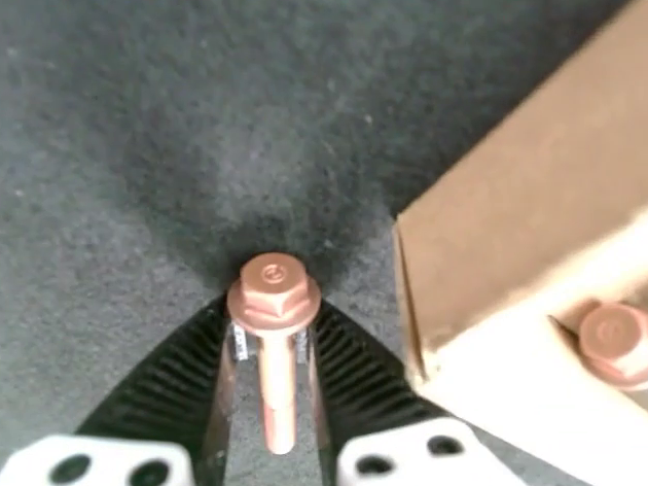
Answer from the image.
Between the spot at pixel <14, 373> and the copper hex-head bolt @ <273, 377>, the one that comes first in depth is the copper hex-head bolt @ <273, 377>.
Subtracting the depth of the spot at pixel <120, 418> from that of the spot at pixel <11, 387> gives 8.1 cm.
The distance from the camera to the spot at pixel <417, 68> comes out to 8.6 cm.
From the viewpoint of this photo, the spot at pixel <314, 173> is 10.1 cm away.
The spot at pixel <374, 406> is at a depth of 8.6 cm.
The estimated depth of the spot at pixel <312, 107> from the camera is 9.2 cm.
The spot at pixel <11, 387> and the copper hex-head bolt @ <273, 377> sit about 10.4 cm from each other.
